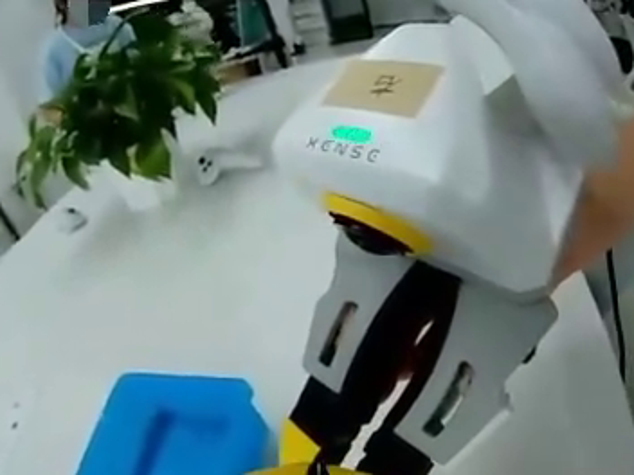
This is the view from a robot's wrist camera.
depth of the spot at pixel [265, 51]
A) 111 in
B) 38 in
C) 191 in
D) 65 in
D
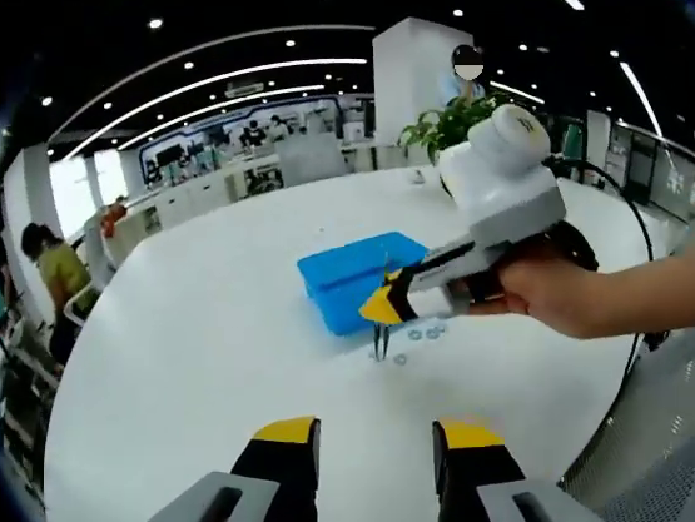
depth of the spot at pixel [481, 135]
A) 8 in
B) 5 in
B
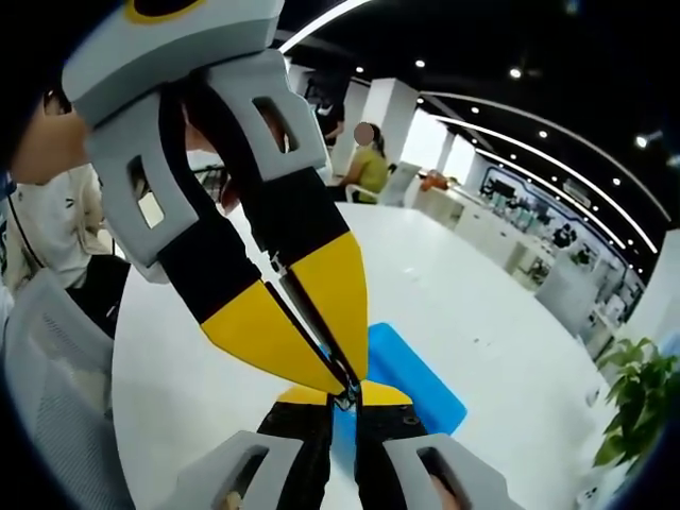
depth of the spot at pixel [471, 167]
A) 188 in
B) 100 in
A
